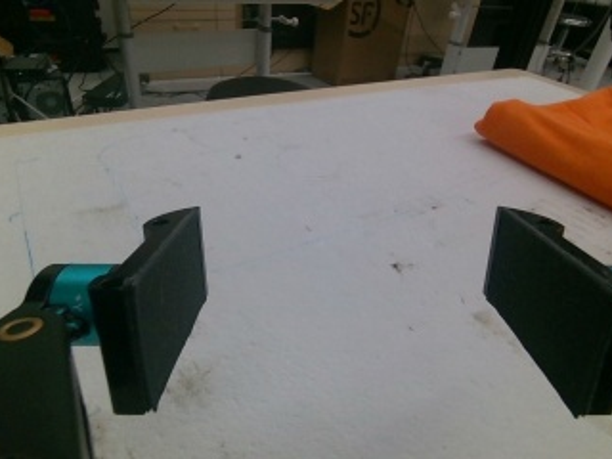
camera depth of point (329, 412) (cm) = 15.9
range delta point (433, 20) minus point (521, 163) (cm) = 218.9
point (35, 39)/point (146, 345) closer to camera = point (146, 345)
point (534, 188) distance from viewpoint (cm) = 32.5
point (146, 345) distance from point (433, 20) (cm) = 292.1
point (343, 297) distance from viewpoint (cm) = 20.9
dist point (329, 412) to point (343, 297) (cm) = 6.2
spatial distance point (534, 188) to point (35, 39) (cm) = 244.3
